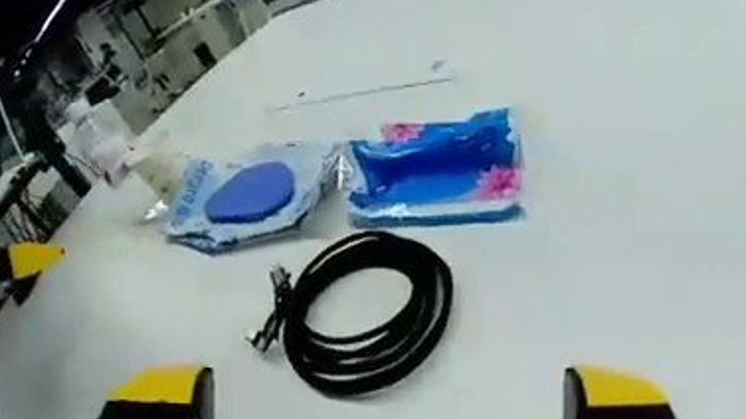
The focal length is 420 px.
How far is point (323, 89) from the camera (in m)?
0.54
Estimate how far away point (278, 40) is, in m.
0.91
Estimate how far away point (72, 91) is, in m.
4.23
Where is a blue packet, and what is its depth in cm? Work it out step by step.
Position in the image: (436, 170)
Edges: (353, 172), (521, 163)
Size in pixels = sqrt((521 - 353)**2 + (172 - 163)**2) = 168 px
Real size ~ 12.8 cm
Depth = focal length * real size / size in pixels = 420 * 12.8 / 168 = 32.0 cm
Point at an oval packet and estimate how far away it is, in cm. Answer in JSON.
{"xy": [248, 198], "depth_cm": 38.2}
